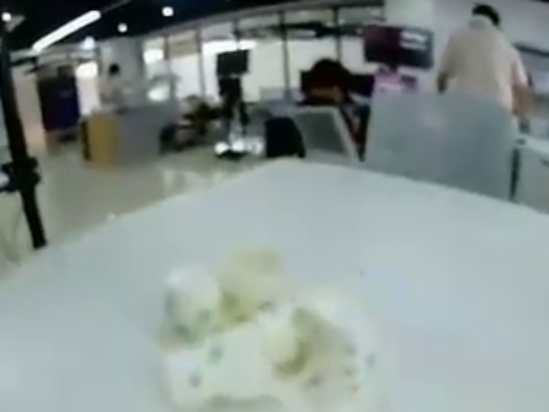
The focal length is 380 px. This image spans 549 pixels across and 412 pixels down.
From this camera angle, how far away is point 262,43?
19.527 ft

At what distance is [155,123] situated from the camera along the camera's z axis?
5218 mm

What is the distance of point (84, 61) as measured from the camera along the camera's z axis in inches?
209.32

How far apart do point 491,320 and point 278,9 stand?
6.194 meters

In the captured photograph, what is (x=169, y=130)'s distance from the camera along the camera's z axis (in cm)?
538.5

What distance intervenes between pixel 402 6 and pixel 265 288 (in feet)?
17.285

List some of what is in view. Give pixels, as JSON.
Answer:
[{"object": "big white table", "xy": [523, 315]}]

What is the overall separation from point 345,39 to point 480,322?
5.800 m

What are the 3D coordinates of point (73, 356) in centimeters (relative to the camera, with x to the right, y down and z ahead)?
(-20.6, 15.5, 33.0)

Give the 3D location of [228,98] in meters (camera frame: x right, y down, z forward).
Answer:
(-0.584, -1.501, 5.085)

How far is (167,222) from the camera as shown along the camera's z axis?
0.703 m

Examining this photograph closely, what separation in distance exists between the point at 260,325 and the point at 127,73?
6260 millimetres

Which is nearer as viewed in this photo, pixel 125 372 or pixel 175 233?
pixel 125 372

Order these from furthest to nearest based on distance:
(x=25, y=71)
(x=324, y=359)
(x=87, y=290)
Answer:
1. (x=25, y=71)
2. (x=87, y=290)
3. (x=324, y=359)

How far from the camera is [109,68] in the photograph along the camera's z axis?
542.5cm

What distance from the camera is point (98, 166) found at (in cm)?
501.8

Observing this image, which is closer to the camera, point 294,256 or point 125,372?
point 125,372

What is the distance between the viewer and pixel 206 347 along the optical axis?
0.277m
